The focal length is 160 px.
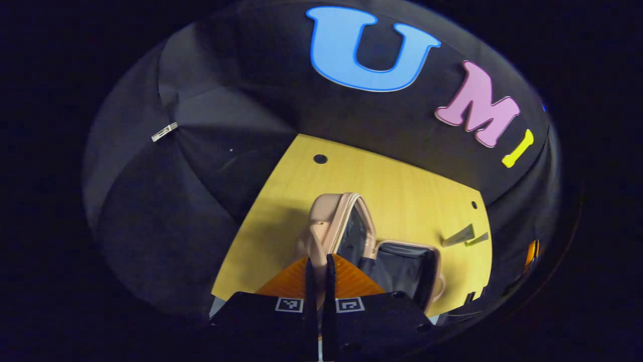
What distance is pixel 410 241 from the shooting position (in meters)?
0.44

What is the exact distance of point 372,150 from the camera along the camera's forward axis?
25.26 inches

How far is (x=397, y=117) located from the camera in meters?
0.44

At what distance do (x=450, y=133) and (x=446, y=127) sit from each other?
38 mm

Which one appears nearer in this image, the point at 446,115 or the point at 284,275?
the point at 284,275

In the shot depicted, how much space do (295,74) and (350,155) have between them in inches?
16.49

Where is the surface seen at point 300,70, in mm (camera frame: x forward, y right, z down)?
(340, -56, -358)

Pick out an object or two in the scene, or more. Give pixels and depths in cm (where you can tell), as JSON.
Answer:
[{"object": "yellow table", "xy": [402, 190], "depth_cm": 57.1}, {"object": "pale pink suitcase", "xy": [326, 220]}]

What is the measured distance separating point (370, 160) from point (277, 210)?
0.44m

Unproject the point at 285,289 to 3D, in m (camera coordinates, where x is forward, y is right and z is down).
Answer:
(0.081, -0.023, 0.078)

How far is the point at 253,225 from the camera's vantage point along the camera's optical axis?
42.8cm

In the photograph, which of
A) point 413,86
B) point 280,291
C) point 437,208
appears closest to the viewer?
point 280,291

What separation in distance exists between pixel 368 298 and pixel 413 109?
1.753 ft

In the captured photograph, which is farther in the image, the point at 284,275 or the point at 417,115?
the point at 417,115

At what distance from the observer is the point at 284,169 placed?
56.8 cm

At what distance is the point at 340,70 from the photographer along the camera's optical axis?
32.4 cm

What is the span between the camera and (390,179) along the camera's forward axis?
59.7 centimetres

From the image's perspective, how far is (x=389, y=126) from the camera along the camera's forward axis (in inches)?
19.09
